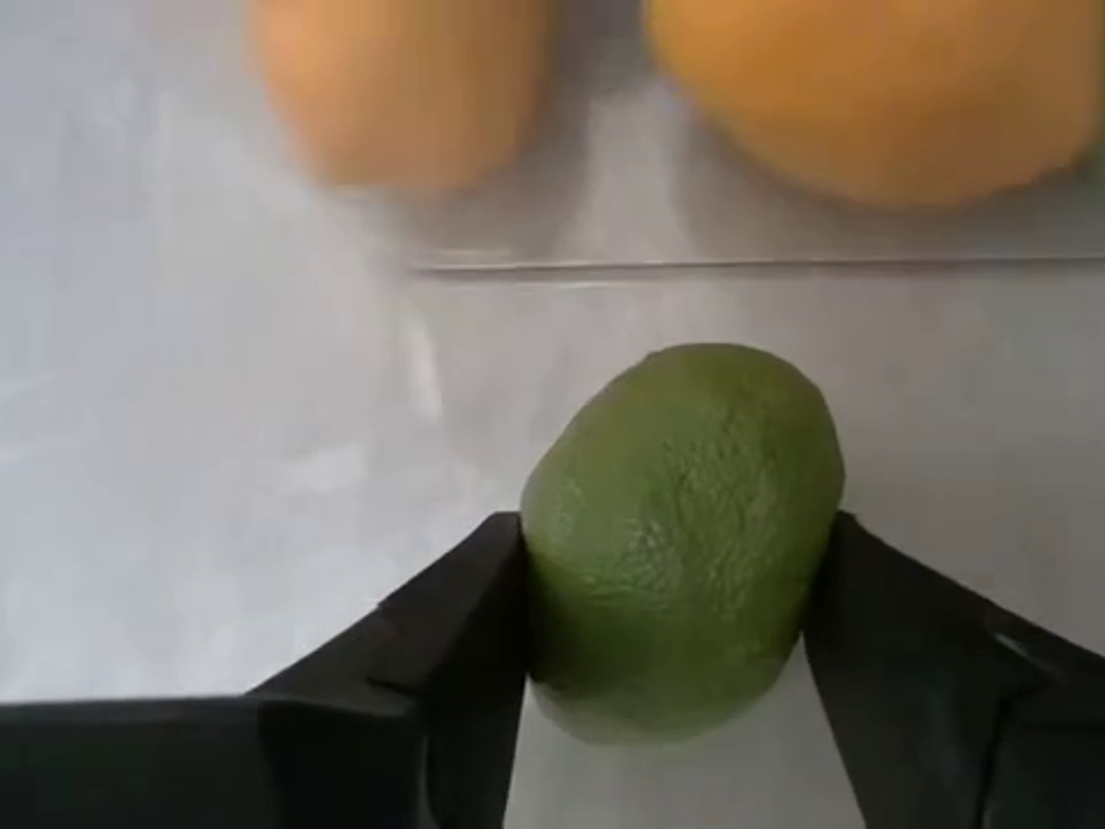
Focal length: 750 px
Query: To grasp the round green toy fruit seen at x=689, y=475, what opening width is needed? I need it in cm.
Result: roughly 3.6 cm
